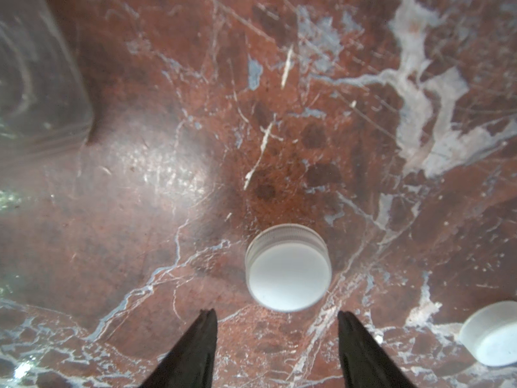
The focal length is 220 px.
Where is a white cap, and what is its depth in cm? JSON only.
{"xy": [287, 260], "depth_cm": 9.7}
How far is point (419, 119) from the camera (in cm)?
8.5
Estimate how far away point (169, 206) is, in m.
0.095
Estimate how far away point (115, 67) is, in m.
0.073
